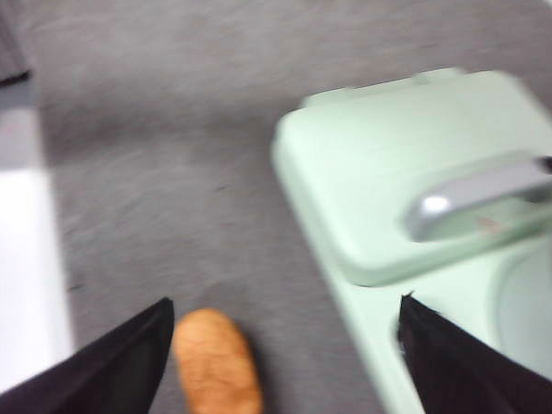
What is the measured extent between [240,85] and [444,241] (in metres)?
0.313

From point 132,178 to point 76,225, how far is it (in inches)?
2.71

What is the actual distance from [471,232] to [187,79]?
363 mm

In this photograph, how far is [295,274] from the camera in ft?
1.237

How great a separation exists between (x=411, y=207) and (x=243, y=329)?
0.170 meters

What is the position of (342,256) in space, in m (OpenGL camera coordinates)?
(0.048, -0.036, -0.301)

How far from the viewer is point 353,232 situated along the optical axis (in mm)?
301

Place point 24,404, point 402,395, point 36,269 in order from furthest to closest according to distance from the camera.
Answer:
point 36,269, point 402,395, point 24,404

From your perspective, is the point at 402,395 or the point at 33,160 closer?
the point at 402,395

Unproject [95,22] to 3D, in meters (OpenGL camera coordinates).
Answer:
(-0.233, 0.239, -0.552)

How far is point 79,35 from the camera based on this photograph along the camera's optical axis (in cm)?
53.6

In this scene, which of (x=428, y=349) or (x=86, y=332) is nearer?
(x=428, y=349)

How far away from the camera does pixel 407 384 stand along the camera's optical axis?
27.7cm

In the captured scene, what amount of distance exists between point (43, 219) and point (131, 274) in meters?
0.105

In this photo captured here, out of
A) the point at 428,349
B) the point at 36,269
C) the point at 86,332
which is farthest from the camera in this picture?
the point at 36,269

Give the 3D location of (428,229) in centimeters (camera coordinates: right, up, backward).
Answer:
(10.6, -1.5, -28.8)

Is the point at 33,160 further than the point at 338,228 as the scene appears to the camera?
Yes

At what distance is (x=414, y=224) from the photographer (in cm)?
29.1

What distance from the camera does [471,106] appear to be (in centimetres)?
38.0

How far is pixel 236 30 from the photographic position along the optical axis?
56.3cm

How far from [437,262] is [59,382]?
0.935 ft

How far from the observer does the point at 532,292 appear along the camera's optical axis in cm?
26.4

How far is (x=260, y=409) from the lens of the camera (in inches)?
11.47
